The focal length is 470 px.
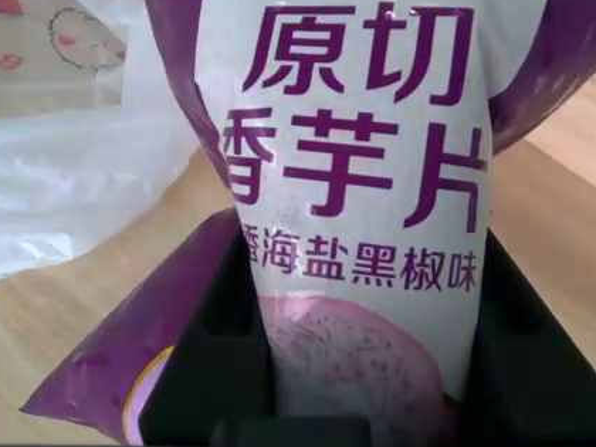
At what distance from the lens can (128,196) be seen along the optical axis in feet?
0.852

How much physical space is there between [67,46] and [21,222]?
206 millimetres

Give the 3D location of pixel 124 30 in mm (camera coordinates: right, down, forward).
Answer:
(-138, -153, 370)

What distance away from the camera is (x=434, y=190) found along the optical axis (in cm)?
7.1

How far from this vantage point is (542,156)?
436mm

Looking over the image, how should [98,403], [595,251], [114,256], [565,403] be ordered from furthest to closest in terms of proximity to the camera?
[595,251] → [114,256] → [98,403] → [565,403]

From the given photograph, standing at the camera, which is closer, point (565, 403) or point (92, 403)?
point (565, 403)

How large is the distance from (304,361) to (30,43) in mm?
390

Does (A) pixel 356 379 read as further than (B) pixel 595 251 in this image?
No

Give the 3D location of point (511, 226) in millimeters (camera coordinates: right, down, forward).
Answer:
(178, 3, 380)

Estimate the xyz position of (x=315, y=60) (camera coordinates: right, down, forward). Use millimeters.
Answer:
(3, -26, 73)

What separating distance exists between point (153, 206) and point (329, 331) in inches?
10.11

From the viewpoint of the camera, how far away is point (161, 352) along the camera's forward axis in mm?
102

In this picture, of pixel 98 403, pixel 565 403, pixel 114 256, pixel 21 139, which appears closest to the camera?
pixel 565 403

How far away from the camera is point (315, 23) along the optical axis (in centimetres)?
7.4

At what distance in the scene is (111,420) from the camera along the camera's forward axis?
10.5 centimetres

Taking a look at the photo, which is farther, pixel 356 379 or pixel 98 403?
pixel 98 403

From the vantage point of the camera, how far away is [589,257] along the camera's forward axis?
385 mm

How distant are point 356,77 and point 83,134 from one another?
0.637ft

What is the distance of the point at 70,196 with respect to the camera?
0.229 meters

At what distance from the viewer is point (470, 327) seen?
0.253ft

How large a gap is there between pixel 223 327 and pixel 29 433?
210mm

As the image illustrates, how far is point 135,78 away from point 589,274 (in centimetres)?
38.9
